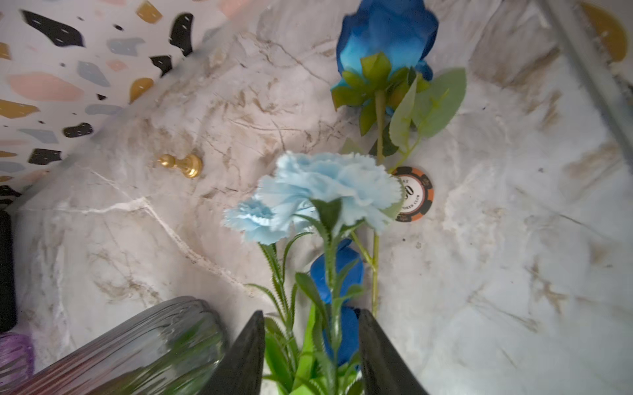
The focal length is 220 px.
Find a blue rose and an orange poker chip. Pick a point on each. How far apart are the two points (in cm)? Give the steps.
Blue rose: pixel (386, 37), depth ≈ 12.9 cm
Orange poker chip: pixel (412, 193), depth ≈ 16.8 cm
Offset in the image plane ≈ 9.1 cm
Depth offset = 16.8 − 12.9 = 3.9 cm
Straight-line distance = √(offset in the image plane² + depth offset²) = √(9.1² + 3.9²) = 9.9 cm
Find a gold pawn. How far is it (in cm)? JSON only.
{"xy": [181, 164], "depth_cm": 23.5}
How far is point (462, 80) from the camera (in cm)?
15.6
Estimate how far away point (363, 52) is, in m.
0.13
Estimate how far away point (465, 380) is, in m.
0.15
